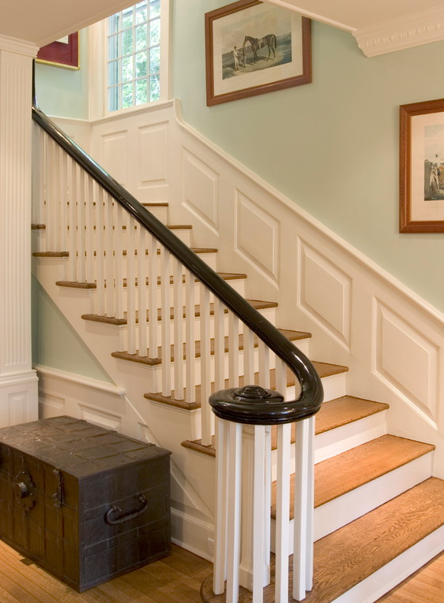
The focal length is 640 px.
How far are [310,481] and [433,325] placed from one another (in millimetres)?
1468

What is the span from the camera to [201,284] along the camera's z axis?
2.92 meters

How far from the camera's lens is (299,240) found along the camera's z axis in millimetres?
4013

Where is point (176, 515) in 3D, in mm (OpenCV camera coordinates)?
(-223, 1054, 3166)

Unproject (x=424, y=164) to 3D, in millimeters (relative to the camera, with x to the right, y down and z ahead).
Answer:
(1105, -747, 3455)

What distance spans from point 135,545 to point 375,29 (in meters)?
2.94

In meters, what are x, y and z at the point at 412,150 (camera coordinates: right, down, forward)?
(1.05, -0.83, 3.50)

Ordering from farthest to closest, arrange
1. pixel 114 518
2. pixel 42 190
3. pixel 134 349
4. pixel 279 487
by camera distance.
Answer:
1. pixel 42 190
2. pixel 134 349
3. pixel 114 518
4. pixel 279 487

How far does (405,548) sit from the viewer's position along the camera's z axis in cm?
279

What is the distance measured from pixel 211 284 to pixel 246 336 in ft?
1.03

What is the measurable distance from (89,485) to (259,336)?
0.97 meters

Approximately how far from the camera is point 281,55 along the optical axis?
411 cm

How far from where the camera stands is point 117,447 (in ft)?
10.3

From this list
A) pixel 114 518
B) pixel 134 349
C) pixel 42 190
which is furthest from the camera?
pixel 42 190

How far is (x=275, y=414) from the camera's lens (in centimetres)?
220

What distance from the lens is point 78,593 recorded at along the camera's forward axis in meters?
2.72

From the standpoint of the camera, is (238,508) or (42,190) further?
(42,190)

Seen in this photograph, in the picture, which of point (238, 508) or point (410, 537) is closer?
point (238, 508)

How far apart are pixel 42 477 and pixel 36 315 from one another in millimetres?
1514

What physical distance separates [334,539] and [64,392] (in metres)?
1.90

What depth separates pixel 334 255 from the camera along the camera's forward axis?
3.84 metres

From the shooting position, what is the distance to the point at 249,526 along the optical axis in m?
2.40
